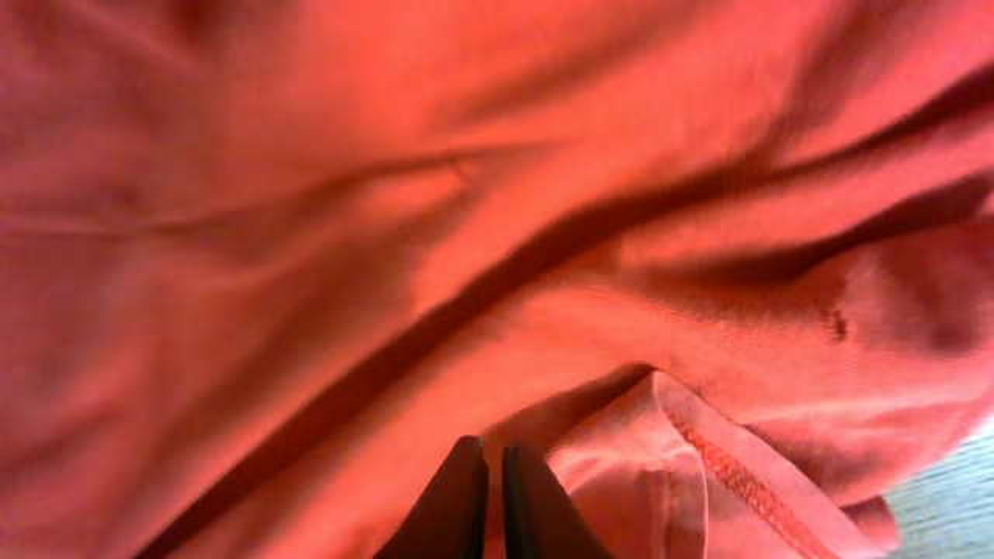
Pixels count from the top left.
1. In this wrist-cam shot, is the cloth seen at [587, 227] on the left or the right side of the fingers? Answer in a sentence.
It's right for the cloth seen at [587, 227].
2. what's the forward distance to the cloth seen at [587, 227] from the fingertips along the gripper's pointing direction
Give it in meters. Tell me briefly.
Around 0.056 m to go.
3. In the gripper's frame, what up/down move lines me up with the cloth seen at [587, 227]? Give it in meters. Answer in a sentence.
It's 0.028 m up.
